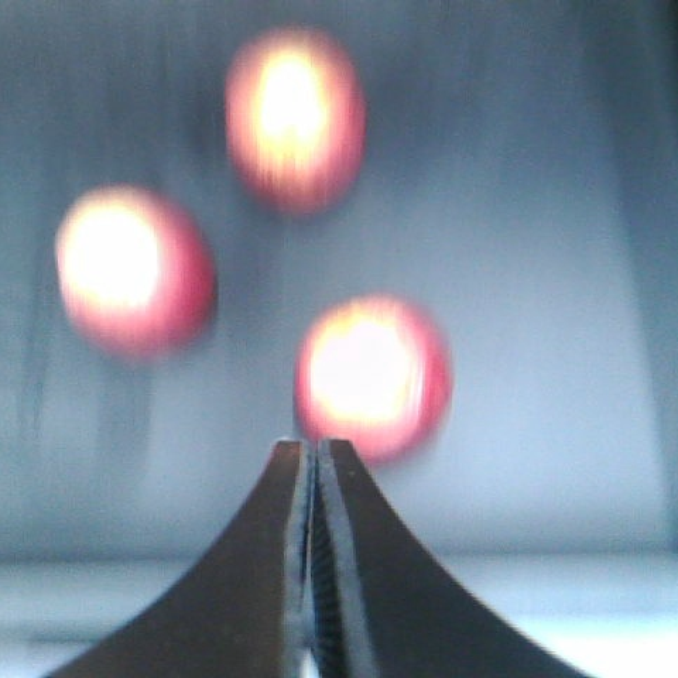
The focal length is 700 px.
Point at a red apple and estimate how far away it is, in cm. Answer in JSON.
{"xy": [294, 98], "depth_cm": 36.6}
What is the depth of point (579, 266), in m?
0.393
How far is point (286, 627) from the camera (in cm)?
6.6
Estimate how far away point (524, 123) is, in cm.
41.8
